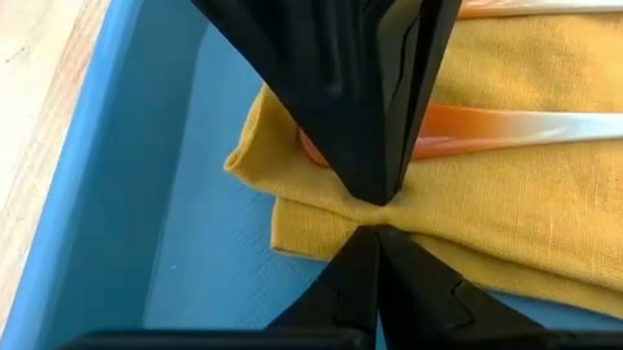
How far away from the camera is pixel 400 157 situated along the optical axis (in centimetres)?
9.6

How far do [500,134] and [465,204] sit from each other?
2.4cm

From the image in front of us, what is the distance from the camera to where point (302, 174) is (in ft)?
0.36

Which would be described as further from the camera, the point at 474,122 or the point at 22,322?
the point at 474,122

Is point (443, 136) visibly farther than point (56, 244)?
Yes

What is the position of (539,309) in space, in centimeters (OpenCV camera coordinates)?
(6.0, 3.5, 10.6)

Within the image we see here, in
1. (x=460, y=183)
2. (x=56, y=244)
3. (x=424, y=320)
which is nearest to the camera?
(x=424, y=320)

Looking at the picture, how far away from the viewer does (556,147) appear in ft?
0.38

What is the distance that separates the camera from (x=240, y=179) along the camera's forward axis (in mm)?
106

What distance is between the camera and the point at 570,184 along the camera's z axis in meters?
0.11

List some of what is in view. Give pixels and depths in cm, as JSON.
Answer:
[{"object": "tray", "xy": [86, 195], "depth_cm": 9.3}]

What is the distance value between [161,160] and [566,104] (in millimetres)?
116

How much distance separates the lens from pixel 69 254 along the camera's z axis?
0.09 metres

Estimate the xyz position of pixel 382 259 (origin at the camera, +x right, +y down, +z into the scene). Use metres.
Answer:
(0.015, 0.018, 0.087)

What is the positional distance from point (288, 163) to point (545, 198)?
72mm

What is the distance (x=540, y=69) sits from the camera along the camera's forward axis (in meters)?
0.12

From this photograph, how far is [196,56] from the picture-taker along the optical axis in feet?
0.41

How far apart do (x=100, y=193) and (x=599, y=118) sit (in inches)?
5.27
